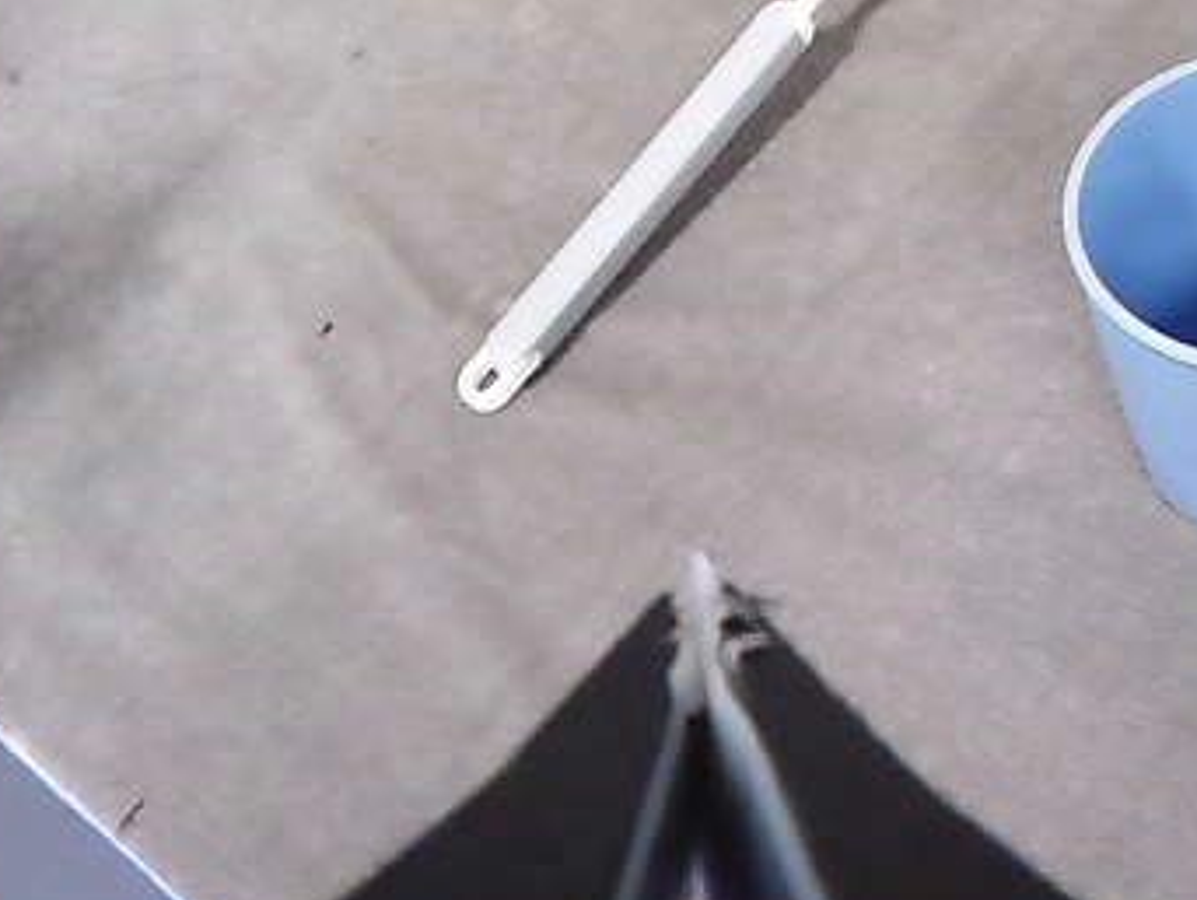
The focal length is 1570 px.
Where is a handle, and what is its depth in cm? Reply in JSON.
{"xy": [547, 313], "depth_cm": 48.5}
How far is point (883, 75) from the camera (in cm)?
51.2
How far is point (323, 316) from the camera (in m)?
0.515
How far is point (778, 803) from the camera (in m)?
0.094
